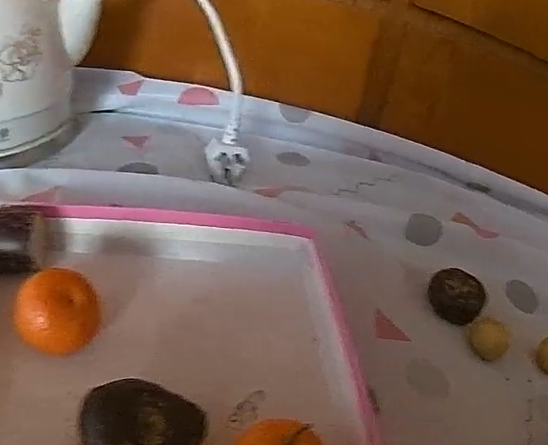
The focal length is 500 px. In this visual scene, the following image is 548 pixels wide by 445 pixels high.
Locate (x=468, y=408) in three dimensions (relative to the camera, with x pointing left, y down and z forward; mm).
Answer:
(-112, 97, 252)

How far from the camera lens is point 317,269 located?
10.85 inches

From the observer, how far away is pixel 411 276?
13.44 inches

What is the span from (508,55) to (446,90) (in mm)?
81

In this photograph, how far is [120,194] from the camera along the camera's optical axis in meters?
0.33

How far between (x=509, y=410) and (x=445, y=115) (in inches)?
12.93

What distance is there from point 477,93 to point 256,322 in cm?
37.3

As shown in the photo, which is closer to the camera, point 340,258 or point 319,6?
point 340,258

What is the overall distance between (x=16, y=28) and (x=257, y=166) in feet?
0.74

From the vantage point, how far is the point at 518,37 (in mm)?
448

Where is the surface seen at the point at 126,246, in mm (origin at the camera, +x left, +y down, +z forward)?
(85, 13, 283)

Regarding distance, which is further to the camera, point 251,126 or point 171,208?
point 251,126

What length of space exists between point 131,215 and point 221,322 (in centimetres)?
8.3

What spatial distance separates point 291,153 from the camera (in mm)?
458

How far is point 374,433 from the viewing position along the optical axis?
0.18 metres

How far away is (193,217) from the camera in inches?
11.40

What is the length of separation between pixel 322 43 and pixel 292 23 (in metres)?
0.03

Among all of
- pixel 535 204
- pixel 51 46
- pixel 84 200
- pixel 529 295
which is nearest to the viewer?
pixel 84 200

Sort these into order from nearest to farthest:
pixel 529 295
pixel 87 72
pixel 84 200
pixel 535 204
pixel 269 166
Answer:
pixel 84 200
pixel 529 295
pixel 269 166
pixel 87 72
pixel 535 204

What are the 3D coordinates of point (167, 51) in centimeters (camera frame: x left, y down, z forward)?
(10.0, -17.6, 47.8)

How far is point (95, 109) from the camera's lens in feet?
1.51

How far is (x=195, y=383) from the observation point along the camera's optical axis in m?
0.22
